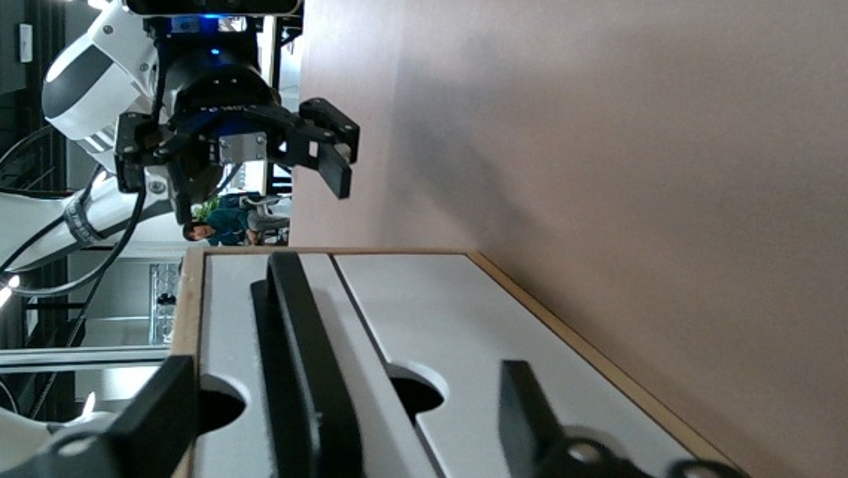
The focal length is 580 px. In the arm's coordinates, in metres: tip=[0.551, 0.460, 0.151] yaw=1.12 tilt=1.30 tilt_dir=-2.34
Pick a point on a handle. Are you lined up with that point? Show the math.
Handle: at (308, 402)
Spot straight below the gripper: (763, 347)
Offset right in the picture ≈ -0.006 m
Offset up in the picture ≈ -0.008 m
Picture right, in the arm's axes = (cos(yaw), sin(yaw)) = (cos(1.12), sin(1.12)) = (0.436, 0.900)
Picture up, in the arm's axes = (-sin(yaw), cos(yaw)) = (-0.900, 0.436)
Move = offset right * picture right + offset up * picture up = -0.006 * (0.436, 0.900) + (-0.008) * (-0.900, 0.436) = (0.005, -0.009) m
Target = tip + move = (0.551, 0.460) + (0.005, -0.009) = (0.556, 0.451) m
Distance to move = sqrt(0.005^2 + (-0.009)^2) = 0.010 m
Lined up (within 0.02 m)? 0.010 < 0.02, so yes
